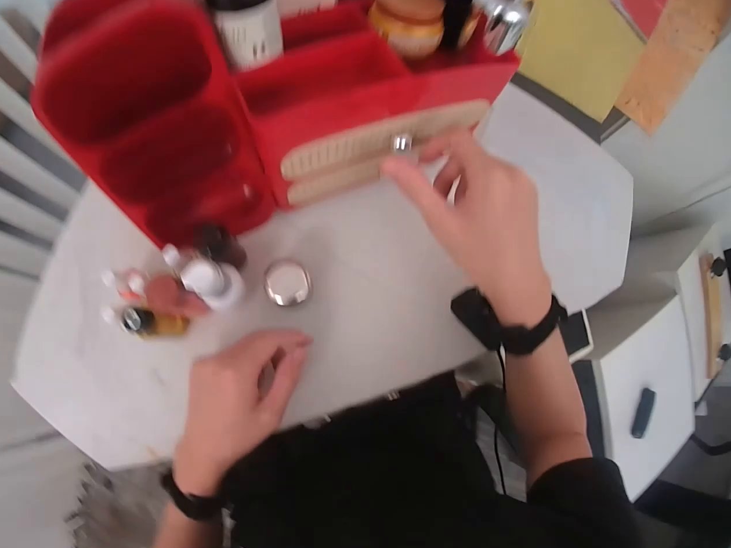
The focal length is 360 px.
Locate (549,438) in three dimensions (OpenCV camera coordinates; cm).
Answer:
(19.1, 15.7, 29.7)

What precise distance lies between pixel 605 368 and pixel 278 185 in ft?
2.198

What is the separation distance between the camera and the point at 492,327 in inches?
12.23

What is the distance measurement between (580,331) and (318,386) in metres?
0.505

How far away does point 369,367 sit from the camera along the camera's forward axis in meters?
0.371

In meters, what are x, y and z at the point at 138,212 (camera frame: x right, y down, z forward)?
(-0.194, -0.058, 0.261)

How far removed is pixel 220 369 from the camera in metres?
0.260

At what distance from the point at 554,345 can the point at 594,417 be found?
523 millimetres

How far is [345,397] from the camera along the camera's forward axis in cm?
37.3

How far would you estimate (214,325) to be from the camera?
1.133 ft

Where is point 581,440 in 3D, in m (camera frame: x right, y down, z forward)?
(0.249, 0.174, 0.312)

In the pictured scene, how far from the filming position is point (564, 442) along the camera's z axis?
11.64 inches

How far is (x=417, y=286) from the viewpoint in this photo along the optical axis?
36.9 cm

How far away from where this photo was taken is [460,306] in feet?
1.097

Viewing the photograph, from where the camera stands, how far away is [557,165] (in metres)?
0.412
